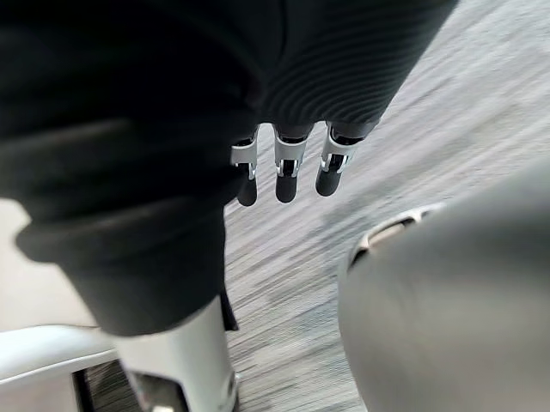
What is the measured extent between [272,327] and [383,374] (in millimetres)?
536

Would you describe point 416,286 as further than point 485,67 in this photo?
No

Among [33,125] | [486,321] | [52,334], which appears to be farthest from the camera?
[52,334]

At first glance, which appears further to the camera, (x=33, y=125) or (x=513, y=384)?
(x=513, y=384)

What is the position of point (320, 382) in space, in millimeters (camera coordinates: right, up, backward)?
(115, -362, -567)

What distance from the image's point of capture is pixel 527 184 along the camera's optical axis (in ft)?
0.390

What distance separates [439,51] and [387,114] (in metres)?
0.160

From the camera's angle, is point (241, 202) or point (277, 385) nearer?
point (241, 202)

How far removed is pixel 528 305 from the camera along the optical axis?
85mm

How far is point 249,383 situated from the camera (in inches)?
25.26

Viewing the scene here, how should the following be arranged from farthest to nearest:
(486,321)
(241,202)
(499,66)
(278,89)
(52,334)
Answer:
(499,66) → (52,334) → (241,202) → (486,321) → (278,89)

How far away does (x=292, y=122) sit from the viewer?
83 millimetres

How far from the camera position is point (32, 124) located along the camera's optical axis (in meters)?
0.039

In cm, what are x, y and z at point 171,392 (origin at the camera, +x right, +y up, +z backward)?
(-2.4, -4.5, -6.6)

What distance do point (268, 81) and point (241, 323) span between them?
690 millimetres

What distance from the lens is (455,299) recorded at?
9.7cm

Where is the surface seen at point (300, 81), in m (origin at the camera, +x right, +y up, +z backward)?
(0.008, 0.034, -0.065)

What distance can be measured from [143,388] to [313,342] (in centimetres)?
59.0

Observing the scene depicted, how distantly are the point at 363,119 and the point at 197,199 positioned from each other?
0.211 ft

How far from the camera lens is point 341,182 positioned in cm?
60.7

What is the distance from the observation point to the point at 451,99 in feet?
1.726

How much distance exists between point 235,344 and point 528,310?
683 mm

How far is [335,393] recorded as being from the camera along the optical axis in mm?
552
